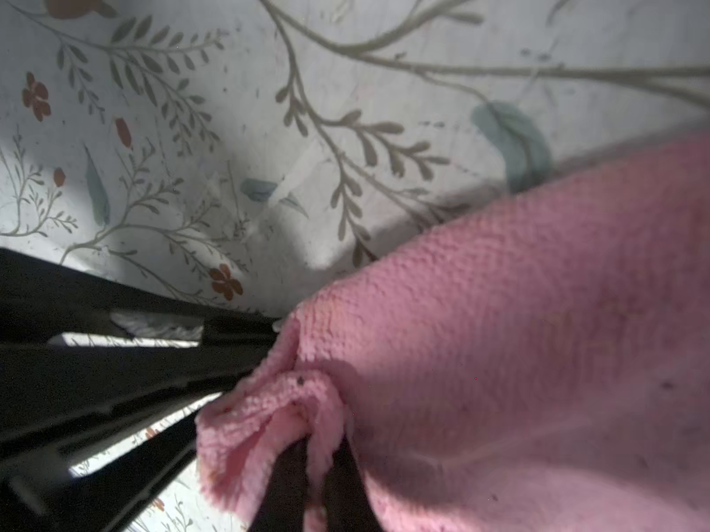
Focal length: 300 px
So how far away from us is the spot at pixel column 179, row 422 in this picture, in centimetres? around 8 cm
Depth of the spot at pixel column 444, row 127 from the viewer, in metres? around 0.07 m
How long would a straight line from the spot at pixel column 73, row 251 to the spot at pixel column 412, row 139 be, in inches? around 6 in
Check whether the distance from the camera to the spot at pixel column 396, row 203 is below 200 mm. yep
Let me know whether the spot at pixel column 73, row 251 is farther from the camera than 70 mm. yep
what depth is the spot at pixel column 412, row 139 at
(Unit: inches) around 3 in
